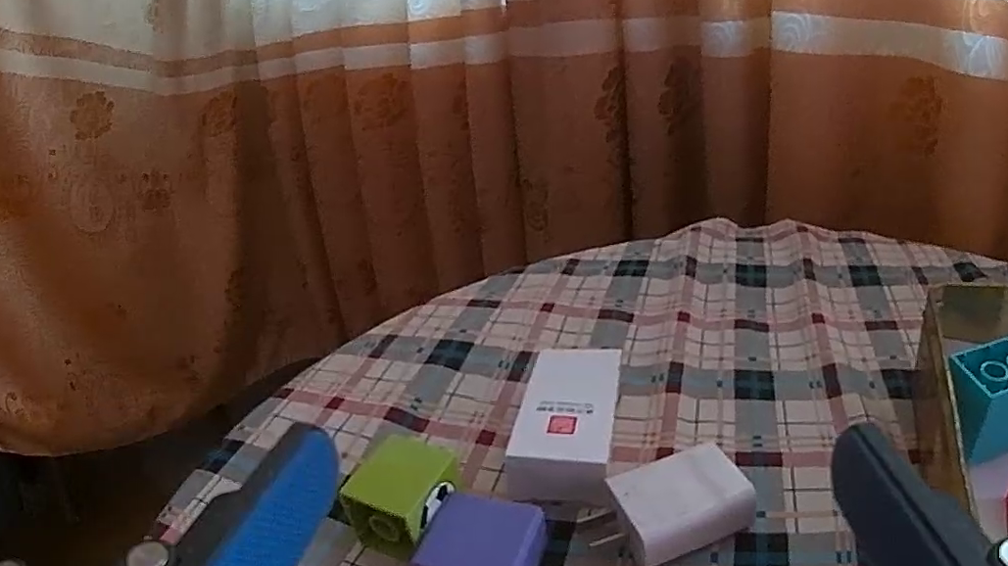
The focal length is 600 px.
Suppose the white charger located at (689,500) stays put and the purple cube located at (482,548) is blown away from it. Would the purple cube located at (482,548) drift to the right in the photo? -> No.
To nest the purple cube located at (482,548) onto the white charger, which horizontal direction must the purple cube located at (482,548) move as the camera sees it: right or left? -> Right.
